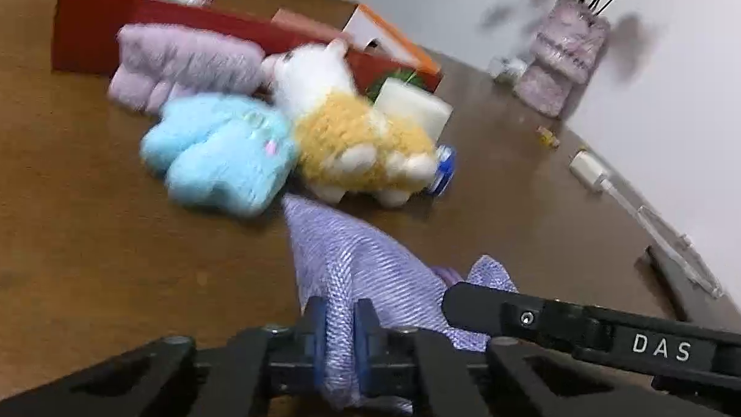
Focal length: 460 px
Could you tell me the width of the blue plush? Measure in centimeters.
About 8.4 centimeters.
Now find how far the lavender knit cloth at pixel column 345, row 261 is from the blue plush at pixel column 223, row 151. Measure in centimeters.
Straight line: 10.2 centimeters.
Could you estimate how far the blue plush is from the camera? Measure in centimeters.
Maybe 23.0 centimeters.
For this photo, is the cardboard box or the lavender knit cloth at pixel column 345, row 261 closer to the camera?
That would be the lavender knit cloth.
